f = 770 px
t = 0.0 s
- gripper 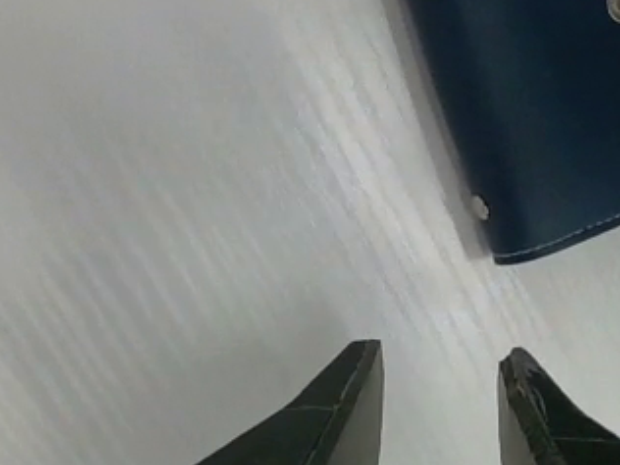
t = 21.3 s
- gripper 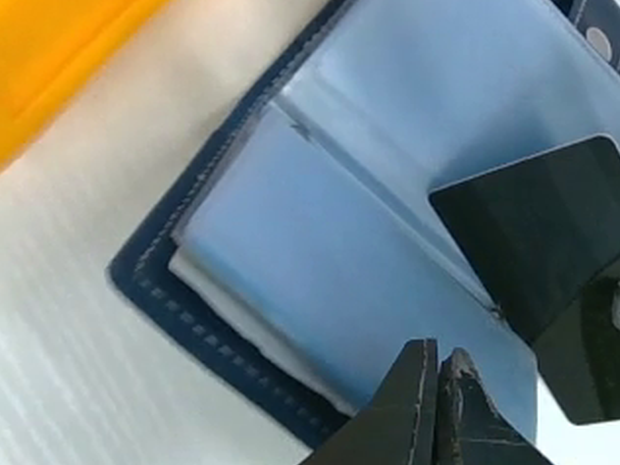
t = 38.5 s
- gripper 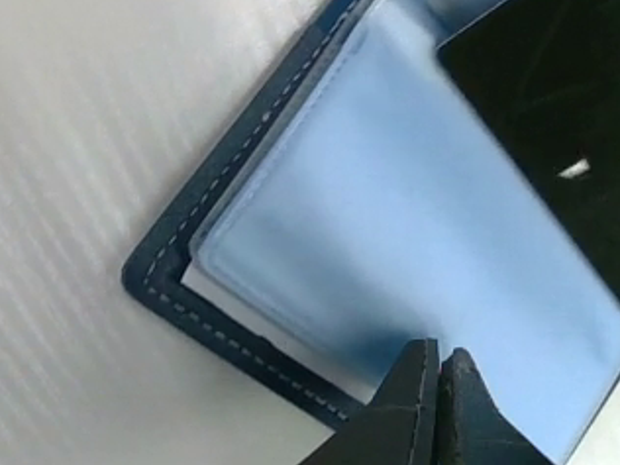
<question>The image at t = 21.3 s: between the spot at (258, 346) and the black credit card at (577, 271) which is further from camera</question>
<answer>The black credit card at (577, 271).</answer>
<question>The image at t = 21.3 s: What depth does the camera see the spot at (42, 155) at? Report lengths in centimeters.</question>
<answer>Roughly 18.4 cm.</answer>
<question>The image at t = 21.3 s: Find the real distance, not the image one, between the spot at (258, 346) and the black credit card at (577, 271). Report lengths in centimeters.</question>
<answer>Roughly 8.0 cm.</answer>
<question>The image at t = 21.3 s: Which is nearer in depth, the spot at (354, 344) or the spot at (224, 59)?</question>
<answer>The spot at (354, 344).</answer>
